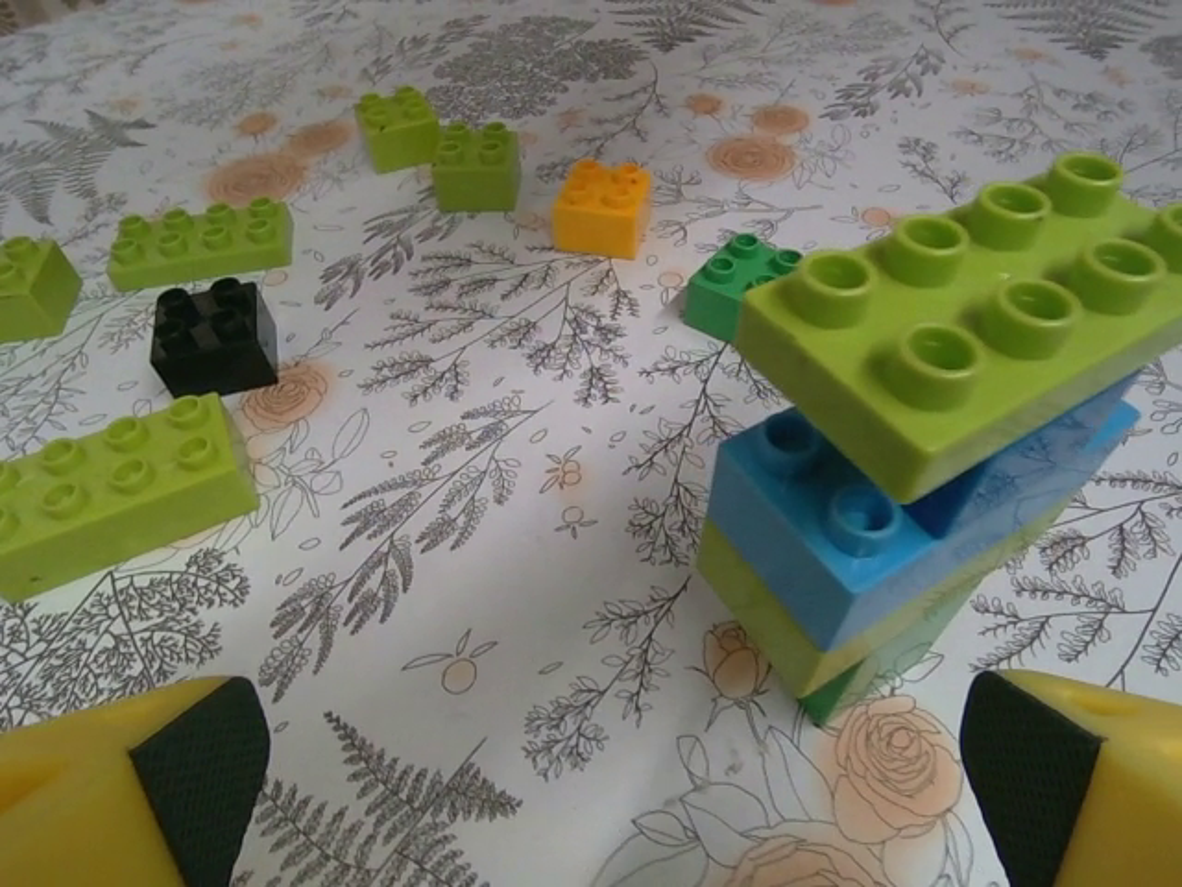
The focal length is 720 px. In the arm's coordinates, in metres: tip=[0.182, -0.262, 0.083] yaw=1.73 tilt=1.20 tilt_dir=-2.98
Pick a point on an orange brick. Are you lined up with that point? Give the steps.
Orange brick: at (603, 204)
Going straight down, the gripper lands at: (618, 847)
Gap right in the picture ≈ 0.000 m
Gap up in the picture ≈ 0.206 m
Picture right, in the arm's axes = (cos(yaw), sin(yaw)) = (cos(1.73), sin(1.73)) = (-0.159, 0.987)
Picture up, in the arm's axes = (-sin(yaw), cos(yaw)) = (-0.987, -0.159)
Move = gap right × picture right + gap up × picture up = 0.000 × (-0.159, 0.987) + 0.206 × (-0.987, -0.159) = (-0.203, -0.033) m
Goal = tip + move = (0.182, -0.262) + (-0.203, -0.033) = (-0.021, -0.295) m
Distance to move = √((-0.203)² + (-0.033)²) = 0.206 m
Lined up (within 0.02 m)? 0.206 ≥ 0.02, so no
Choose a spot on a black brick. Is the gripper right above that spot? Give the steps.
Black brick: at (213, 337)
Going straight down, the gripper lands at: (618, 847)
Gap right in the picture ≈ -0.122 m
Gap up in the picture ≈ 0.138 m
Picture right, in the arm's axes = (cos(yaw), sin(yaw)) = (cos(1.73), sin(1.73)) = (-0.159, 0.987)
Picture up, in the arm's axes = (-sin(yaw), cos(yaw)) = (-0.987, -0.159)
Move = gap right × picture right + gap up × picture up = -0.122 × (-0.159, 0.987) + 0.138 × (-0.987, -0.159) = (-0.117, -0.142) m
Goal = tip + move = (0.182, -0.262) + (-0.117, -0.142) = (0.065, -0.404) m
Distance to move = √((-0.117)² + (-0.142)²) = 0.184 m
Lined up (within 0.02 m)? 0.184 ≥ 0.02, so no
